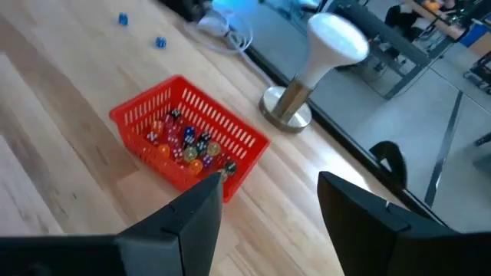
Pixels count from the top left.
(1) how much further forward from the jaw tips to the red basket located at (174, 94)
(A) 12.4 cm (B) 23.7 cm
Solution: B
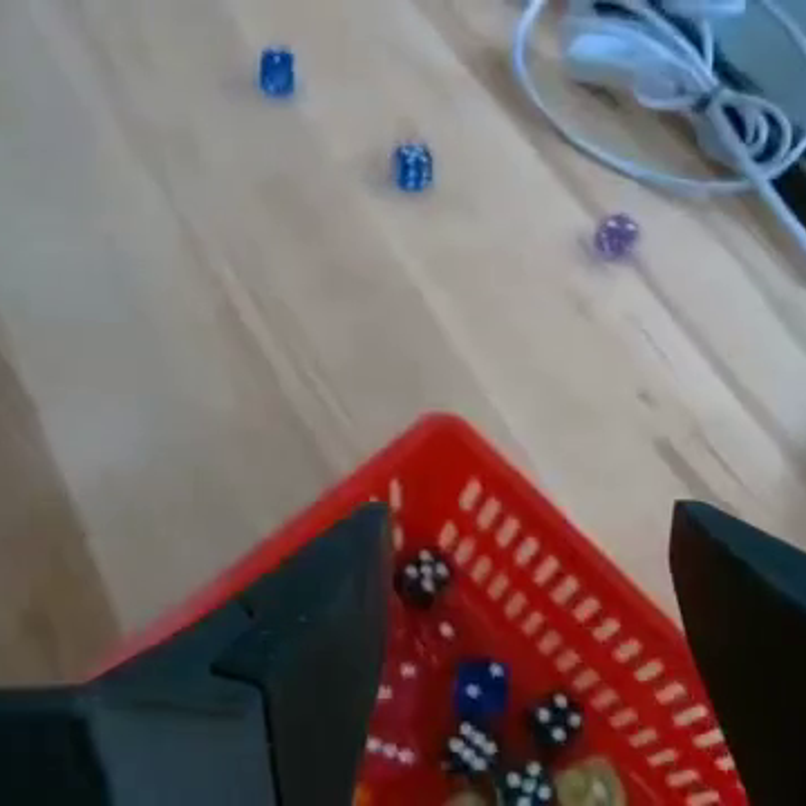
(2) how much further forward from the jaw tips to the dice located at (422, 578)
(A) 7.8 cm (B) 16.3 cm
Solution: A
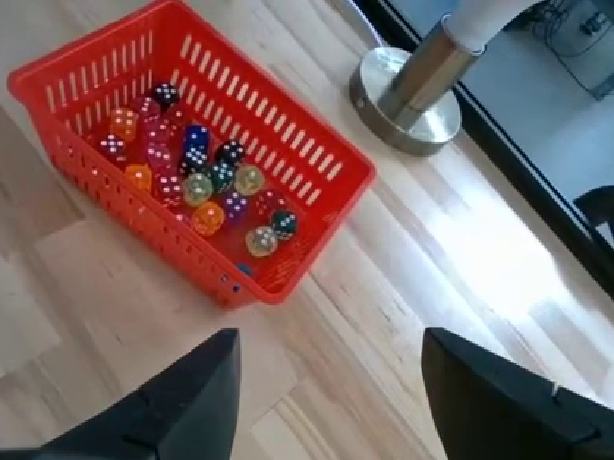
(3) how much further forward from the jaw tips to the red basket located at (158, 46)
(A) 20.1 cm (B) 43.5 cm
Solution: A
